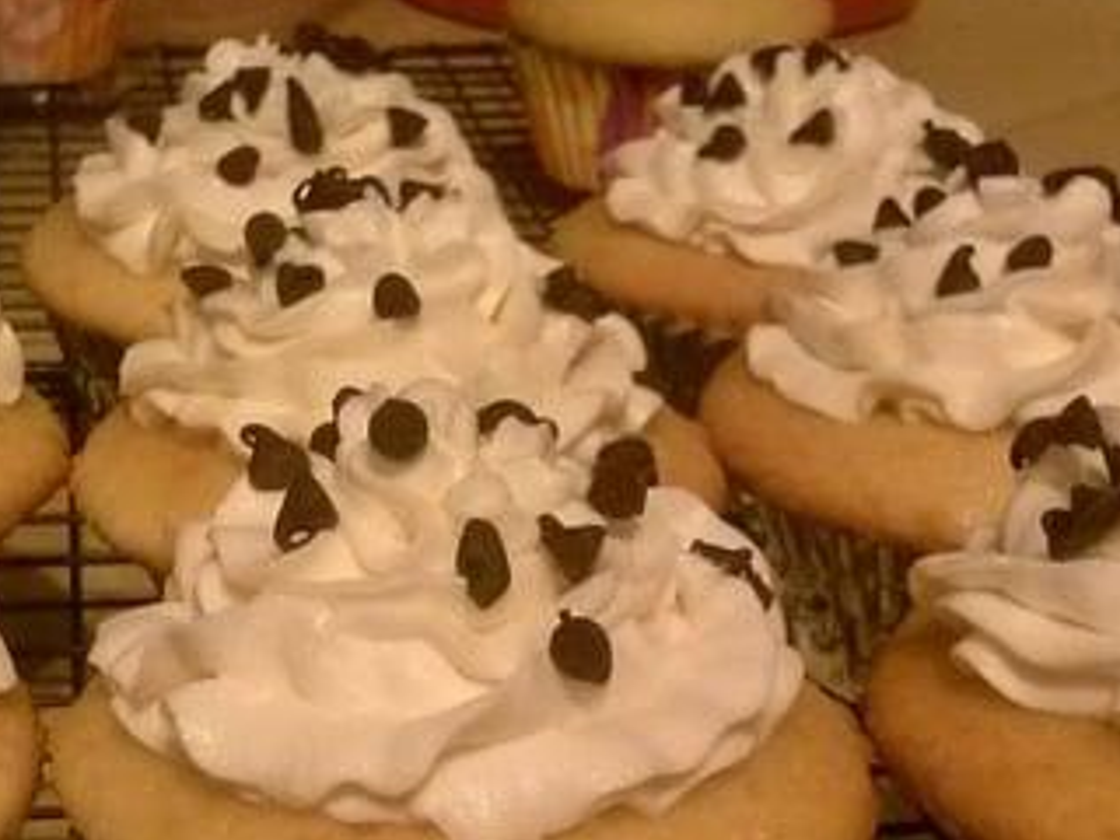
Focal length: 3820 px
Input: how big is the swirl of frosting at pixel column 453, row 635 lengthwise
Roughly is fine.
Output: 7 cm
